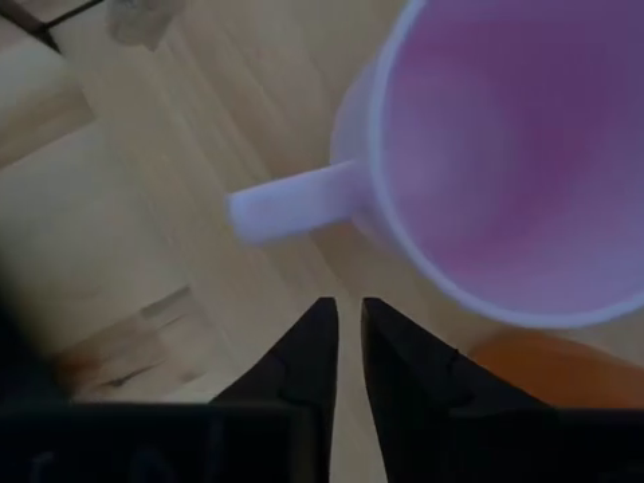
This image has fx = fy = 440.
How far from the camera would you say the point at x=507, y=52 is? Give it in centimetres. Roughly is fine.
14 centimetres.

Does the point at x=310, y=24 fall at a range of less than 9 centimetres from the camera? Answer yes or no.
No.

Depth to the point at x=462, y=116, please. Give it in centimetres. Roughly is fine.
16 centimetres.

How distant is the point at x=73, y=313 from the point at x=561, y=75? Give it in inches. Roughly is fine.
9 inches.

